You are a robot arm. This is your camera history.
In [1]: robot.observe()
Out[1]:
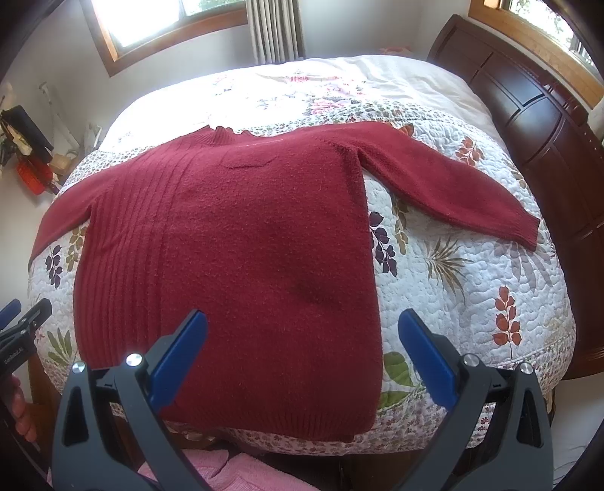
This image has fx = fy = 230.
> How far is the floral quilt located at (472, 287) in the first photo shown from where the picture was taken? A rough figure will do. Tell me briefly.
Somewhere near 29cm.
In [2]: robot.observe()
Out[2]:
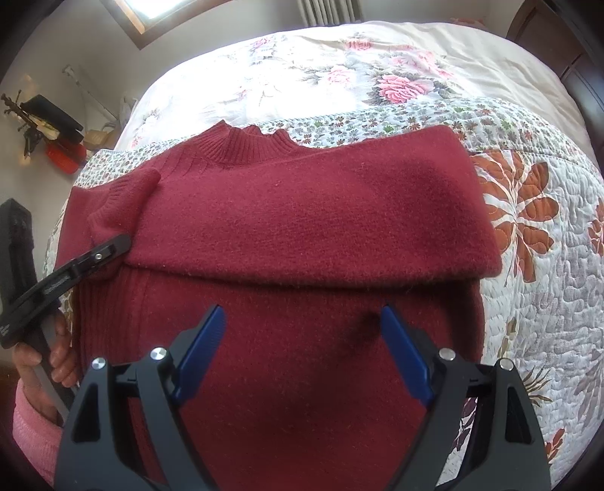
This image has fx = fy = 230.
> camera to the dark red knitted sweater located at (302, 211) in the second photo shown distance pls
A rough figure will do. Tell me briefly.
Close to 16cm.
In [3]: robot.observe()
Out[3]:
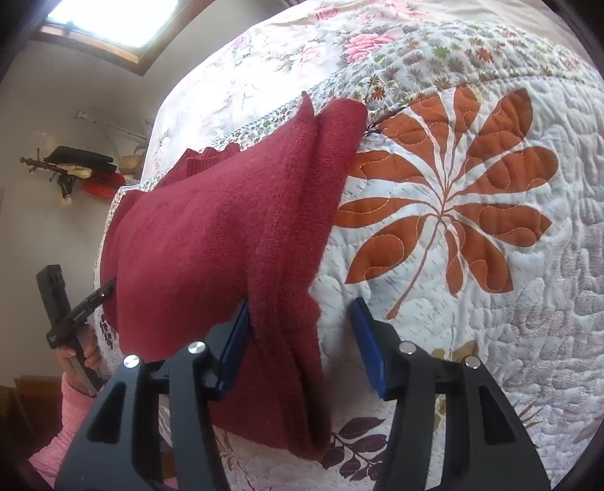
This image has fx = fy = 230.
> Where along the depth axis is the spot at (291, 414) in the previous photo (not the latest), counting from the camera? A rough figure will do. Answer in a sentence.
Its depth is about 11cm.
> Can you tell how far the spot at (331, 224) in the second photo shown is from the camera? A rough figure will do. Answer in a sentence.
I'd say 15cm.
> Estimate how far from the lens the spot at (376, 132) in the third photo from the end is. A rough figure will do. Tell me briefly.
35cm.
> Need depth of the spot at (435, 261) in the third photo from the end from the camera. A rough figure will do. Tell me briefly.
32cm.
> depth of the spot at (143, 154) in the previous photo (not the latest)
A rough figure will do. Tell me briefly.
Around 38cm.
